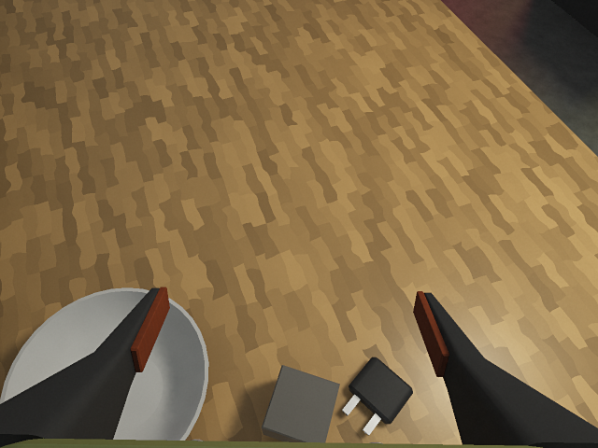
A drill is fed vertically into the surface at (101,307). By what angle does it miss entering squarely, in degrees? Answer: 64
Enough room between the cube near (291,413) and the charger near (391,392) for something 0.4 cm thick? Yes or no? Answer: yes
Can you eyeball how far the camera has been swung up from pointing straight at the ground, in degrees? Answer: 32
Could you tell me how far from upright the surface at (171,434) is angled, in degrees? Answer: 38
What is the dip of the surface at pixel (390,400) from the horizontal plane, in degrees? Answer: 0
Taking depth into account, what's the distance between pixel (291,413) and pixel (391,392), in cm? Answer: 9.5
